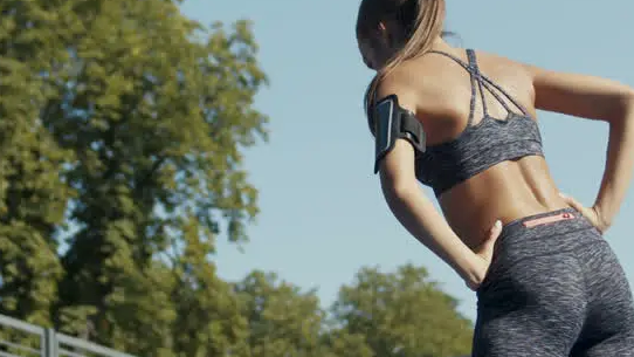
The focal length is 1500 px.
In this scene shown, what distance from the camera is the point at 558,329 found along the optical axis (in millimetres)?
2682

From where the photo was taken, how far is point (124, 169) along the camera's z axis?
24827 millimetres

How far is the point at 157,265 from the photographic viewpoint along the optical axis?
2437 centimetres

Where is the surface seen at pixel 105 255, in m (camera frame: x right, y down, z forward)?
(-3.40, 1.24, 24.18)

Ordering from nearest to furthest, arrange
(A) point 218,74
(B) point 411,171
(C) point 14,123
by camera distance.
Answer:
(B) point 411,171
(C) point 14,123
(A) point 218,74

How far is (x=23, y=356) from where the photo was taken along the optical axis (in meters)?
14.3

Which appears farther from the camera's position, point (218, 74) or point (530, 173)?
point (218, 74)

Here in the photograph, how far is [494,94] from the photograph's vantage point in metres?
2.86

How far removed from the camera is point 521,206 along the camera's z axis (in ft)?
9.05

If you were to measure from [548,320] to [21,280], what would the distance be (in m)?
20.8

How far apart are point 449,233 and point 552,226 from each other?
296 mm

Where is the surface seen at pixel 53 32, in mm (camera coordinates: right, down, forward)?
(-4320, -2396, 24479)

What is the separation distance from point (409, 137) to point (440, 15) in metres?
0.37

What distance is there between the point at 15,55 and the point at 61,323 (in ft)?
14.6

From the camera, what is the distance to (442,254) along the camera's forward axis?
2557mm

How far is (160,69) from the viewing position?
25321 millimetres

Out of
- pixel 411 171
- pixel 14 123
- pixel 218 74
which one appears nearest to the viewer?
pixel 411 171

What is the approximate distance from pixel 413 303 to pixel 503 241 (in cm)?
3864

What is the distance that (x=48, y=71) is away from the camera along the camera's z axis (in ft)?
80.1

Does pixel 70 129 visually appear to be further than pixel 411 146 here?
Yes

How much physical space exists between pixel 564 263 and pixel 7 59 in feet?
69.4

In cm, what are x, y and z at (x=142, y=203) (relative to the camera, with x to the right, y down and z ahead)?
(-290, 41, 2486)

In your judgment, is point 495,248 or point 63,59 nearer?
point 495,248
